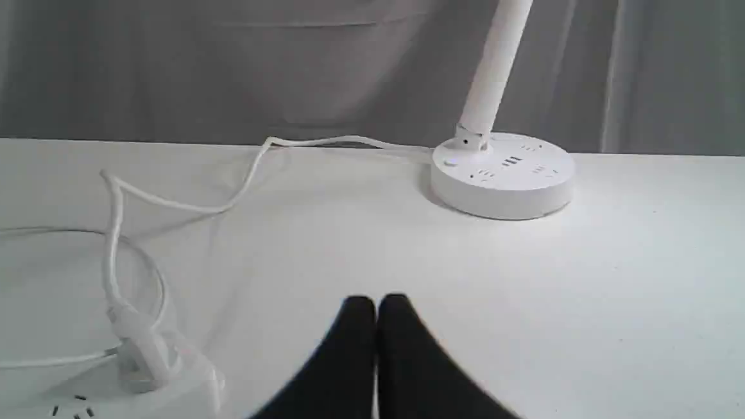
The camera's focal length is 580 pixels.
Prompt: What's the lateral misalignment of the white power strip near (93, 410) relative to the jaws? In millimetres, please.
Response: 147 millimetres to the left.

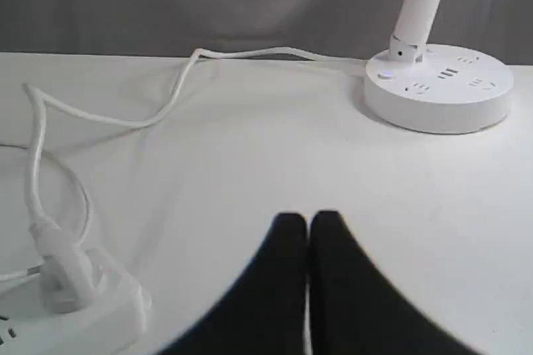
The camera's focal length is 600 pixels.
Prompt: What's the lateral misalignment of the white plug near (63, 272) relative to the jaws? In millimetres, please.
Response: 130 millimetres to the left.

